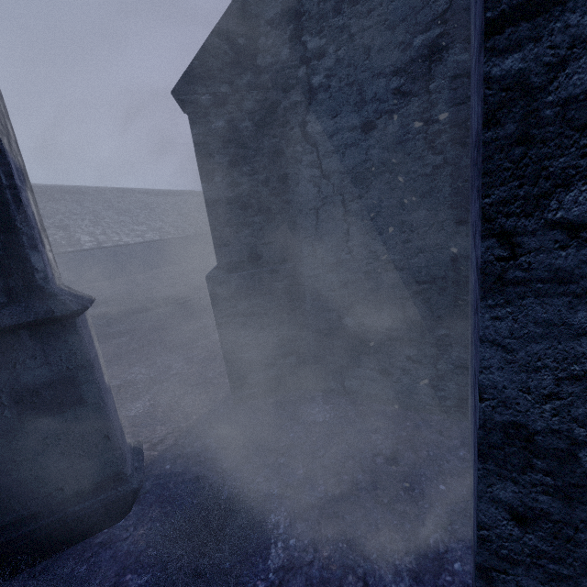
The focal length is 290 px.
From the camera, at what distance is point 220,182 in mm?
4285

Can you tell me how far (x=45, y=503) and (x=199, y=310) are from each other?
887cm

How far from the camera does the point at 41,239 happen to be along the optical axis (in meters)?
2.86

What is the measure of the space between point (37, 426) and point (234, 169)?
12.4 feet

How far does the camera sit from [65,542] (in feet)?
9.62

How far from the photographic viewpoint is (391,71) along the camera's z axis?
11.1 feet

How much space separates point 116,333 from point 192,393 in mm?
6030

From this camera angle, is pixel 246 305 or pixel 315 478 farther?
pixel 246 305

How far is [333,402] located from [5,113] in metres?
5.23

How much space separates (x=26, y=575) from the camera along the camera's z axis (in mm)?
2529

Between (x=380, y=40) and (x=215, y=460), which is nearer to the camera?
(x=380, y=40)

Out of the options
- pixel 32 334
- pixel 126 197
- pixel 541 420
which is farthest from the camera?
pixel 126 197

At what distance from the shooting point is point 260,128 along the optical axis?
166 inches

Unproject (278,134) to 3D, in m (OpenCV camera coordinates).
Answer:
(-0.22, -2.30, 4.24)

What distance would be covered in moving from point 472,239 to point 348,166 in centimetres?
214

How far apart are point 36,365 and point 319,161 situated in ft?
13.0

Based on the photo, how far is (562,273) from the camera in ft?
3.89

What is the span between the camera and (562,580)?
151 cm

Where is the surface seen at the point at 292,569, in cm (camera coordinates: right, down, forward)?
(-1, 240, 255)

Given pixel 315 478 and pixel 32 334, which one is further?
pixel 315 478

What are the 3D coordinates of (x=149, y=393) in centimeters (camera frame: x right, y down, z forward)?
(-284, 198, 578)

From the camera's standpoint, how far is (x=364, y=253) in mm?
4090

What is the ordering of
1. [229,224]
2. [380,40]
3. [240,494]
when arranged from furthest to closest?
1. [229,224]
2. [380,40]
3. [240,494]
